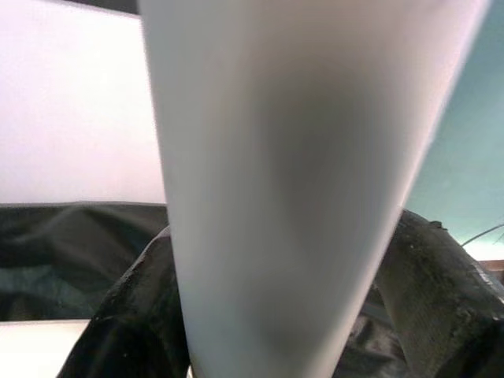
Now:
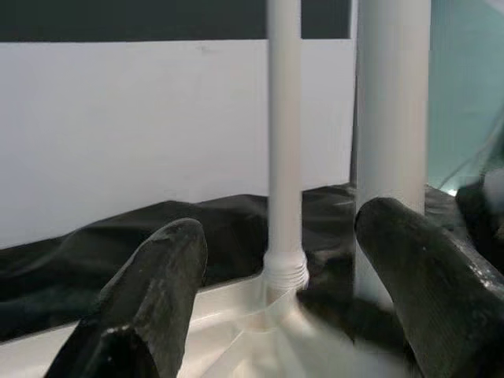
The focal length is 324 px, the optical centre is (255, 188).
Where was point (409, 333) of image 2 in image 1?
on the gripper
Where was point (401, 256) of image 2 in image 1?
on the gripper
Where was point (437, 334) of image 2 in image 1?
on the gripper
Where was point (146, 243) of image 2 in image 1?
on the gripper
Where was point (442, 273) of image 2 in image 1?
on the gripper
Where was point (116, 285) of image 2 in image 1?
on the gripper
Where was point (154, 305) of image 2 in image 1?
on the gripper
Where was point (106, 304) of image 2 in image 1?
on the gripper
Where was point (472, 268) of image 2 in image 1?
on the gripper
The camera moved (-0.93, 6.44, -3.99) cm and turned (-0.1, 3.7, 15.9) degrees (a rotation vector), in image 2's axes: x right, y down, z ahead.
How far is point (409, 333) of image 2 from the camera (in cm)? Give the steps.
Same point in image 1: it moves with the camera, so can't triangulate
Depth ≈ 7.6 cm
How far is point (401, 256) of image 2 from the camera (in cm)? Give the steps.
Same point in image 1: it moves with the camera, so can't triangulate
Depth ≈ 8.0 cm
